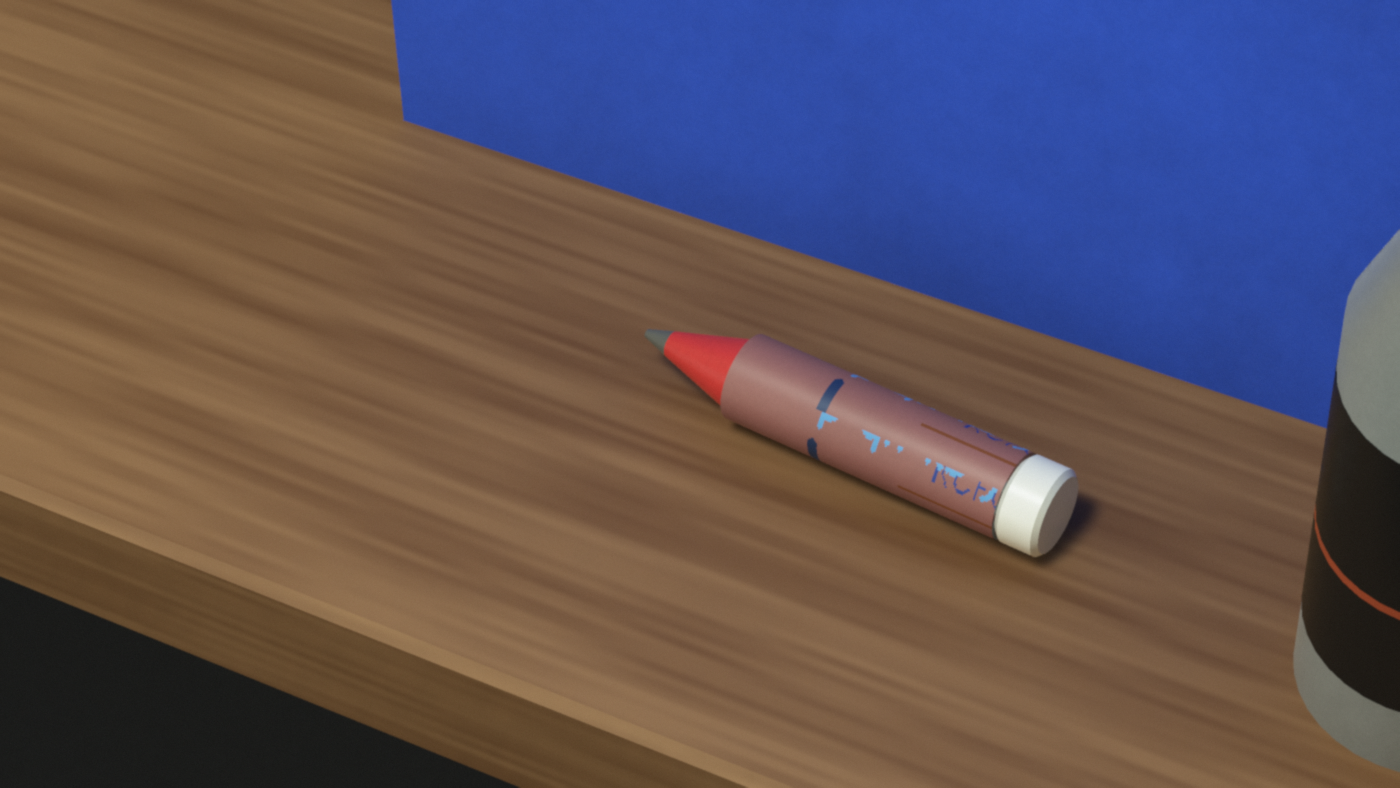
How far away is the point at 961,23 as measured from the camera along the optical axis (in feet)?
2.105

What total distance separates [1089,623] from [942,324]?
7.6 centimetres

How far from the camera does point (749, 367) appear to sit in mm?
658

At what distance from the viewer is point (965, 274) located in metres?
0.684

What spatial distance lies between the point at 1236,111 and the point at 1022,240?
5.9 cm

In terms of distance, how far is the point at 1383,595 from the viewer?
0.586 m

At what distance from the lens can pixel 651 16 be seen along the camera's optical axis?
67.7 cm

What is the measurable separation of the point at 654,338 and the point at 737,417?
2.3 centimetres

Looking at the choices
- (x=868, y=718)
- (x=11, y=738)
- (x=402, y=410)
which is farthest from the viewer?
(x=11, y=738)

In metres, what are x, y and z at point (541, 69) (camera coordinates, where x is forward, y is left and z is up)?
(0.700, 0.030, 0.061)

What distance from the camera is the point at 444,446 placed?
2.192 ft

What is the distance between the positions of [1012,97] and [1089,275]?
4.0 cm

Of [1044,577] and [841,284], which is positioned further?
[841,284]

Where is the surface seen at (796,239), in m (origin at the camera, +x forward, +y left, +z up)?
(0.699, -0.018, 0.029)

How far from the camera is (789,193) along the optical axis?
2.268ft

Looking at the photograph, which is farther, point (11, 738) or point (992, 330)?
point (11, 738)

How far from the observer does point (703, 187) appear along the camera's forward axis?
0.701 meters
